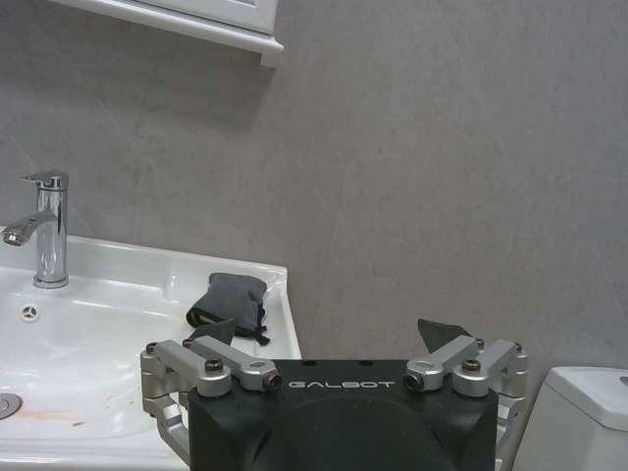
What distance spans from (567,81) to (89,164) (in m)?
0.93

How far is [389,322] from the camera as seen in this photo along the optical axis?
0.84 meters

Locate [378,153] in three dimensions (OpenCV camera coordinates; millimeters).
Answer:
(137, -166, 745)

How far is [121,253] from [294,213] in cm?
32.6

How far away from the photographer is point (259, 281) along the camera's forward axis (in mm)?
705

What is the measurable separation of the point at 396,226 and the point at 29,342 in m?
0.67

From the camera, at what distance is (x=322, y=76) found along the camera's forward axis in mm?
695

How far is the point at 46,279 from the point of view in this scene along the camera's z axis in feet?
2.07

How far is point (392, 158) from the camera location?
0.75 meters

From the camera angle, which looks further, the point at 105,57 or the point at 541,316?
the point at 541,316

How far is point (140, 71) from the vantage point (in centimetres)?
64.9

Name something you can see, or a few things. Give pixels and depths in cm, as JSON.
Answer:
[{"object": "chrome tap", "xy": [42, 231], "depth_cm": 60.7}, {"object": "dark towel", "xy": [228, 305], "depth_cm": 60.4}, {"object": "washbasin", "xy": [119, 295], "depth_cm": 65.8}]

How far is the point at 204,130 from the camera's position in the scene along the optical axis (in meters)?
0.69

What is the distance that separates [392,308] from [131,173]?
585mm

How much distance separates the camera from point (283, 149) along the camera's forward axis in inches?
28.22

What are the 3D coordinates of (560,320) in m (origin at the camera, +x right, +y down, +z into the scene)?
(0.595, 0.192, 0.893)

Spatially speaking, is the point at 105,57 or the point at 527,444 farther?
the point at 527,444
